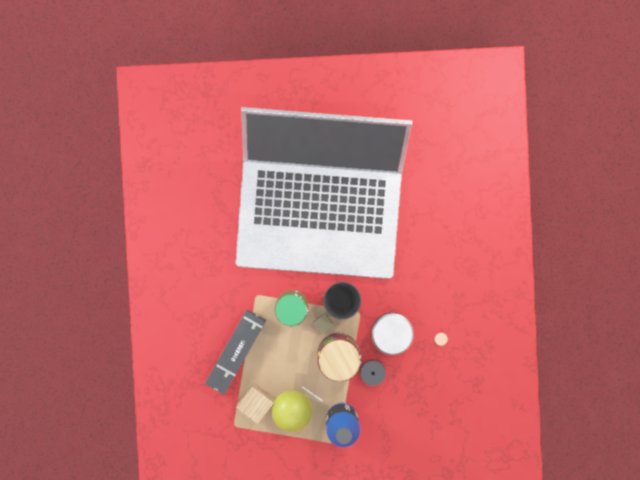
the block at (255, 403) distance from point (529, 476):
59 centimeters
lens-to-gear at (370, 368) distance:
253 centimeters
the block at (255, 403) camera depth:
250 centimeters
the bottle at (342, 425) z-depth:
239 centimeters
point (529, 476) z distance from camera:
256 centimeters
